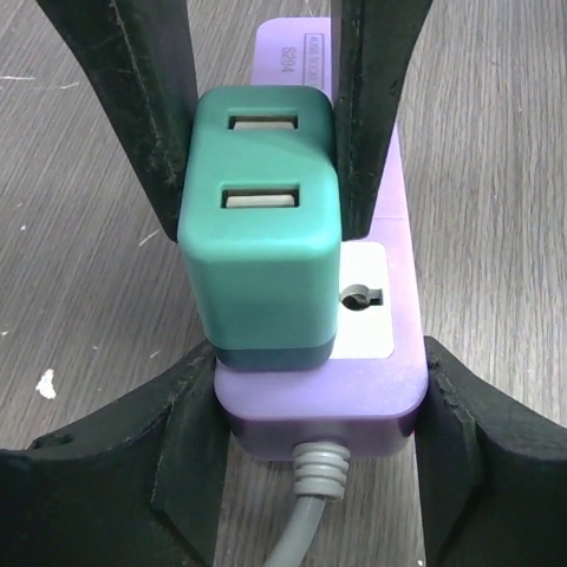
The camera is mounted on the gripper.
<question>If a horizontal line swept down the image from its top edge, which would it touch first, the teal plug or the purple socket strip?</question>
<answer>The teal plug.</answer>
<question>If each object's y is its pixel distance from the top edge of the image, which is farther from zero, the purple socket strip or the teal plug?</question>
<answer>The purple socket strip.</answer>
